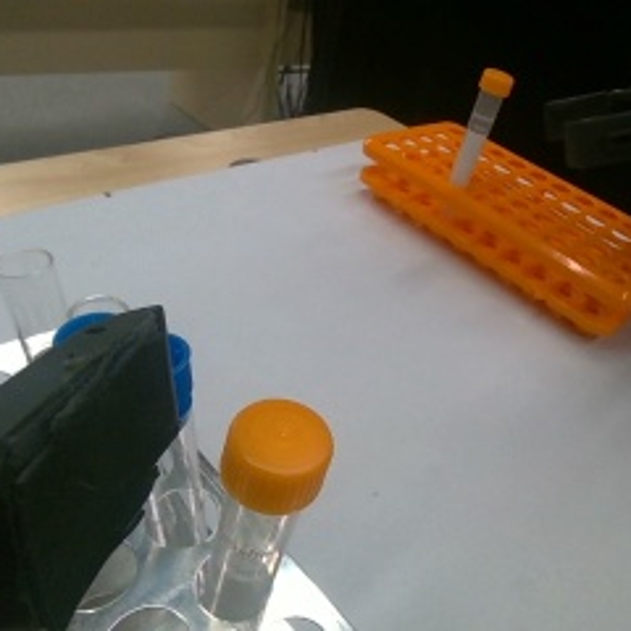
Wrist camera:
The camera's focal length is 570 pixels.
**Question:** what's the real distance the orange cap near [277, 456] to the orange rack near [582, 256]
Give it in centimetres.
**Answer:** 33 centimeters

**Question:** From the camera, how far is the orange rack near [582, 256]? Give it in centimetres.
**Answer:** 39 centimeters

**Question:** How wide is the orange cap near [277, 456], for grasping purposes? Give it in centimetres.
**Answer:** 2 centimeters

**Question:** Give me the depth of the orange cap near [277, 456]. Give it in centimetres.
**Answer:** 10 centimeters

